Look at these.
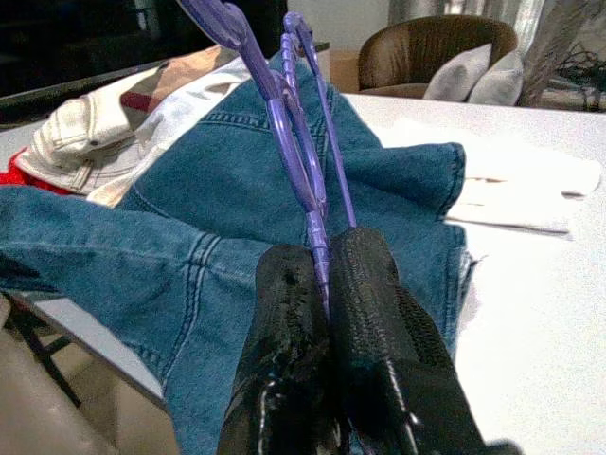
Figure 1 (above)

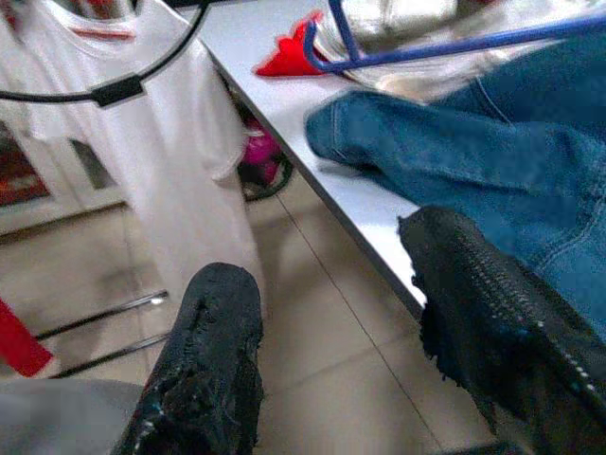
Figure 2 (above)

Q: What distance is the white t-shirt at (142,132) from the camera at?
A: 68.8 cm
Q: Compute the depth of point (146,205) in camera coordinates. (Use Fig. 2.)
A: 78.8 cm
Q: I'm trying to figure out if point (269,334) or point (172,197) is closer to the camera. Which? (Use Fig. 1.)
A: Point (269,334)
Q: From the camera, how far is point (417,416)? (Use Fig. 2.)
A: 90.2 cm
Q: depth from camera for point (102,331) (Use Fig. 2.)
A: 94.7 cm
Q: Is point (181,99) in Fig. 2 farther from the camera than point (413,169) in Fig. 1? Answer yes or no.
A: Yes
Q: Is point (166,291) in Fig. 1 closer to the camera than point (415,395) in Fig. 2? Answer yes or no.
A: Yes
